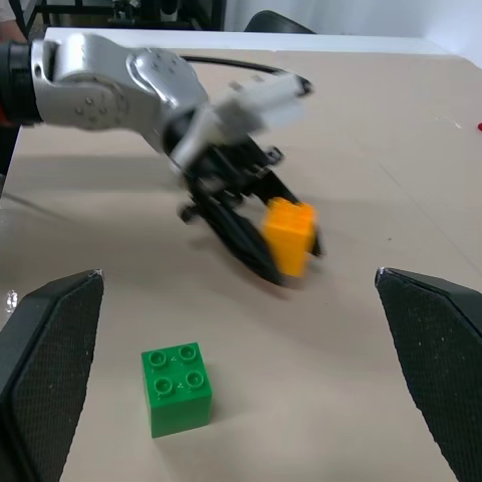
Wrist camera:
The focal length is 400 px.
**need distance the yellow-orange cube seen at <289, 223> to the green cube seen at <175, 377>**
0.129 m

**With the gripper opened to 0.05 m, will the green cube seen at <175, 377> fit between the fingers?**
yes

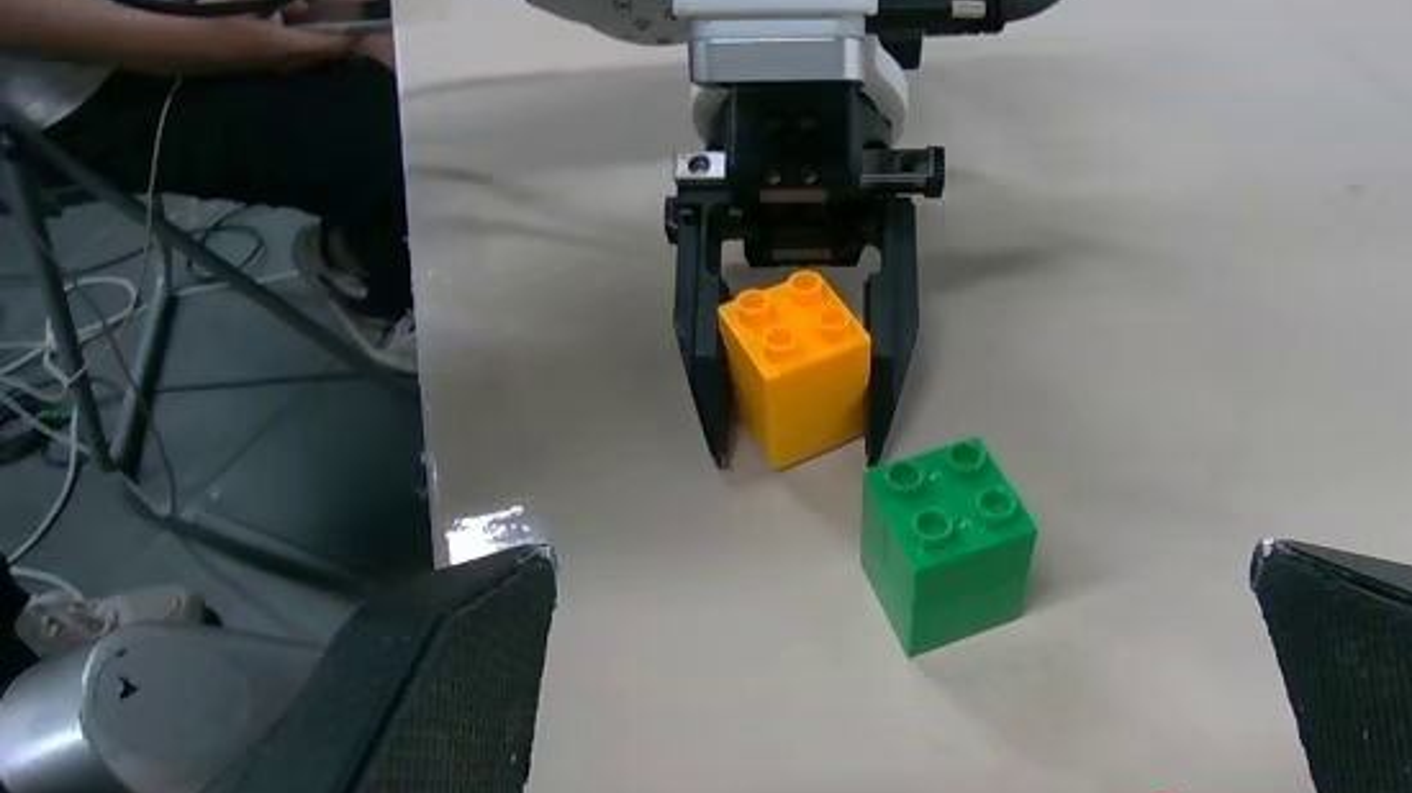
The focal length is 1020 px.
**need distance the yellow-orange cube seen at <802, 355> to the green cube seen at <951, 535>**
0.069 m

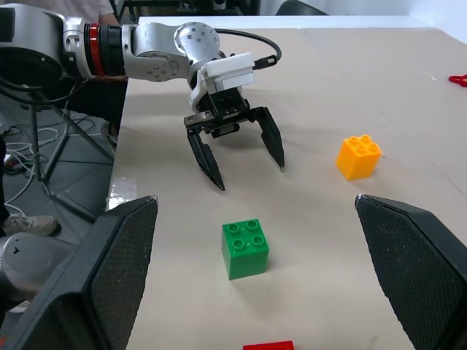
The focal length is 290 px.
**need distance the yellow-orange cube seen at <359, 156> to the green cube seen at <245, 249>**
0.165 m

